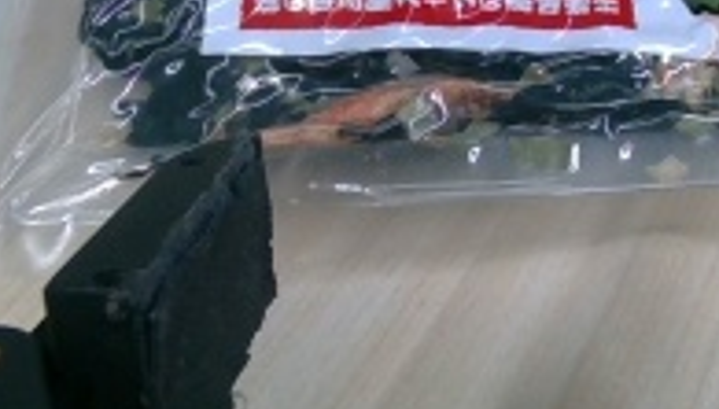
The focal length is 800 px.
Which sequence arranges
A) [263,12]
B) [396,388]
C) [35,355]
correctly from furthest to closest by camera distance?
[263,12] > [396,388] > [35,355]

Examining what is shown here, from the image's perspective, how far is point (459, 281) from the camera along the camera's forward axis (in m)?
0.150

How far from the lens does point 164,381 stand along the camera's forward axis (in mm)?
71

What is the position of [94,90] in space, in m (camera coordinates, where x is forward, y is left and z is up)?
(0.166, 0.052, 0.023)

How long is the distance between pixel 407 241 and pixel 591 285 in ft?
0.117

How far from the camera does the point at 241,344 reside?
0.295 ft

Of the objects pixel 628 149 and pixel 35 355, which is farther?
pixel 628 149

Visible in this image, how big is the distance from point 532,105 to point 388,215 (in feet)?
0.115

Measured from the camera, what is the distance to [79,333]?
0.228ft

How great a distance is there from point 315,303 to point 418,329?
0.019 meters

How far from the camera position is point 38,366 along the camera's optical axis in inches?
2.70

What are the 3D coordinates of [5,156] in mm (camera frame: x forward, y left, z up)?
(170, 70, 10)

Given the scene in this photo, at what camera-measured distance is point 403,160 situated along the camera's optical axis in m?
0.148

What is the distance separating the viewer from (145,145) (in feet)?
0.527

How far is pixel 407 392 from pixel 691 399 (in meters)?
0.050

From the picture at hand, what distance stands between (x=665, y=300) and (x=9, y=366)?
0.372 ft

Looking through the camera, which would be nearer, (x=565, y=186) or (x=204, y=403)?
(x=204, y=403)

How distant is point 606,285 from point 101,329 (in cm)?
10.3

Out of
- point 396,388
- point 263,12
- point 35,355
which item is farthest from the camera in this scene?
point 263,12

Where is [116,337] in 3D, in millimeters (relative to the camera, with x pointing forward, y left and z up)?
(69, 19, -11)

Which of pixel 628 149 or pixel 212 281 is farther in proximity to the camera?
pixel 628 149

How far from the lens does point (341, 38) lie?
0.522 ft

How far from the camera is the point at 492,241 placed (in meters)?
0.153
